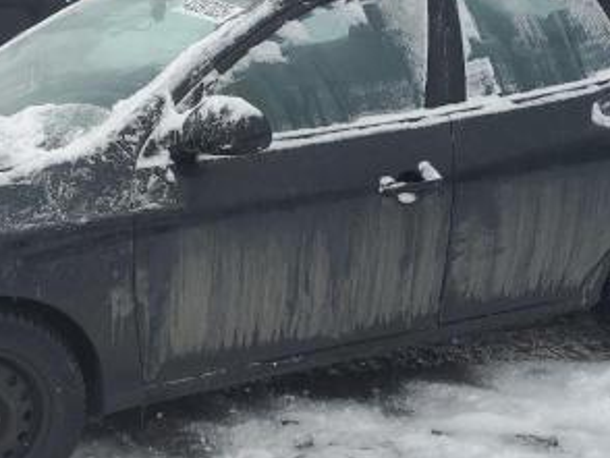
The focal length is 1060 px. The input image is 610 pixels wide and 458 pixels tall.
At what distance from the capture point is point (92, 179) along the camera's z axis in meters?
2.99

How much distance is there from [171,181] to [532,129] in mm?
1370

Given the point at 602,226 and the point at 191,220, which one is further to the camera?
the point at 602,226

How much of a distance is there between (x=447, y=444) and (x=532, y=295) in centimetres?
70

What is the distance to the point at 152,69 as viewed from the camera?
3.36 metres

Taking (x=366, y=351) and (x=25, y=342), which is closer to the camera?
(x=25, y=342)

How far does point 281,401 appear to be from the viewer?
151 inches

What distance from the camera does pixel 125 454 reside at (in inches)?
135

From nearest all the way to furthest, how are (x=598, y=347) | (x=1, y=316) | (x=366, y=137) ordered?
(x=1, y=316) < (x=366, y=137) < (x=598, y=347)

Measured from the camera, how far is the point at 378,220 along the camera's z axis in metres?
3.47

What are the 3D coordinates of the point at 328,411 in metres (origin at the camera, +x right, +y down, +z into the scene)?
(0.08, 0.64, 3.77)

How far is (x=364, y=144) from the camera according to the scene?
3434 mm

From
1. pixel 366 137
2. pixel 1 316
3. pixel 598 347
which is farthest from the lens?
pixel 598 347

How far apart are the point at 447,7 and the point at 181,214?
1.28 meters

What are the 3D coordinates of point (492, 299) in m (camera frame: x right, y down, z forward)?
(0.66, 0.25, 3.83)

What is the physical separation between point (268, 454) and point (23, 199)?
1.18m

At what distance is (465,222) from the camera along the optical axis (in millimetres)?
3653

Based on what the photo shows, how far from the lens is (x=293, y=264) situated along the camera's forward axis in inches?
132

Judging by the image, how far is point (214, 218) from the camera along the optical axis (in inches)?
125

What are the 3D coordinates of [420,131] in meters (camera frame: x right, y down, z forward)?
(0.38, -0.32, 3.54)

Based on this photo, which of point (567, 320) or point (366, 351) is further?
point (567, 320)

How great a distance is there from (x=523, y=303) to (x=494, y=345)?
22.1 inches

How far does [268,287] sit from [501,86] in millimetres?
1132
